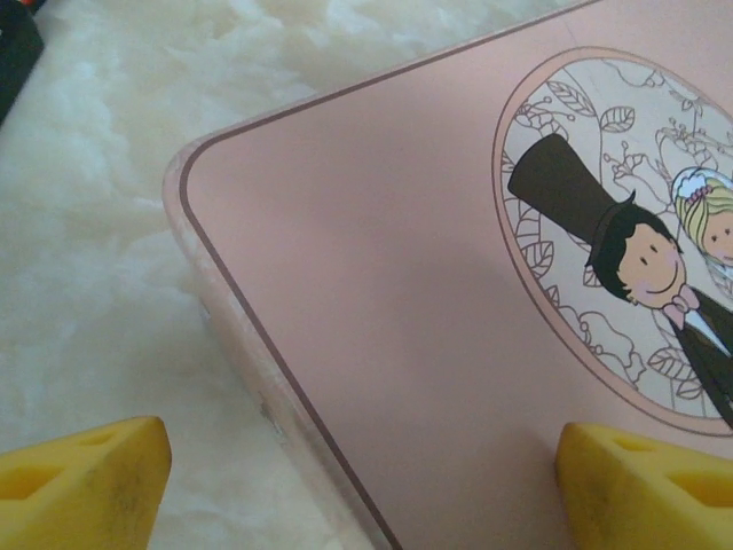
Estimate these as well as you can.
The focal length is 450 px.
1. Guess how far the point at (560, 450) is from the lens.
9.3 centimetres
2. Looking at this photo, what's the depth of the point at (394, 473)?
8.3 centimetres
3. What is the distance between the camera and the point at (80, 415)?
14.6 centimetres
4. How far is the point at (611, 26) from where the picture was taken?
14.7 centimetres
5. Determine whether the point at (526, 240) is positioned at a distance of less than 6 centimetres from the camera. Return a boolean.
false
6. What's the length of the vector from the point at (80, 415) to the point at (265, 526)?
7.1 centimetres
